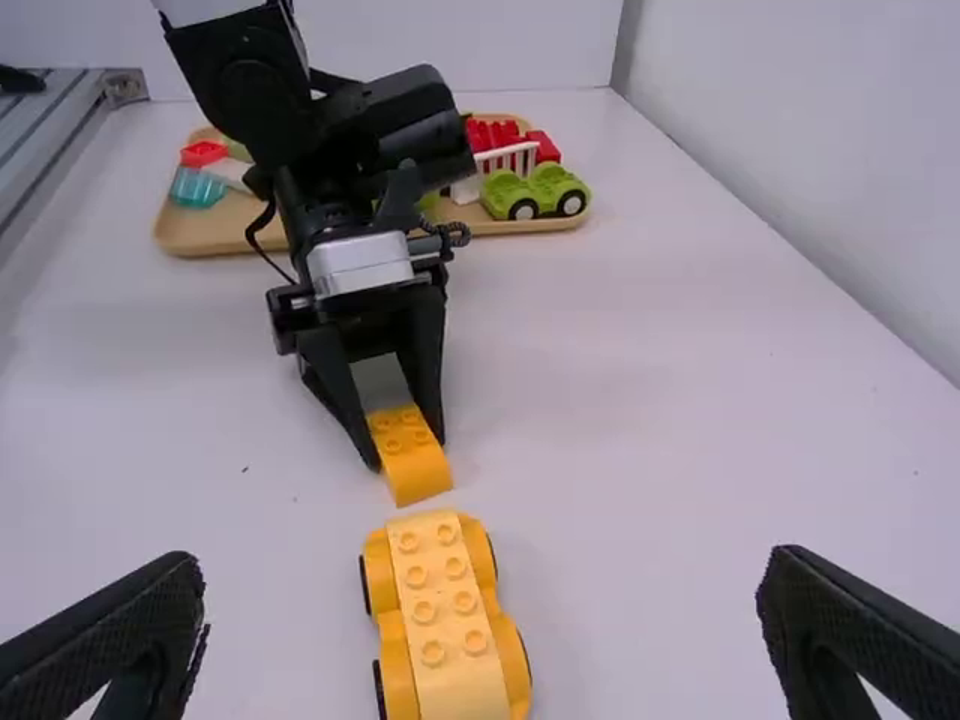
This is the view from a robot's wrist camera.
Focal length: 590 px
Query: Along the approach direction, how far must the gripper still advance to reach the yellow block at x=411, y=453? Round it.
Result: 8 in along the approach axis.
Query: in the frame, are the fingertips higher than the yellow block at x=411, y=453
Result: No.
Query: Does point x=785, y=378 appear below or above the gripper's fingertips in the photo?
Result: Point x=785, y=378 appears above the gripper's fingertips in the photo.
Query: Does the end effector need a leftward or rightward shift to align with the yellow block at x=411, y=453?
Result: Left!
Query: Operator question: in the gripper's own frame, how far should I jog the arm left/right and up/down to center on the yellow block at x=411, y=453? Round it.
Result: It's 2 in left and 4 in down.
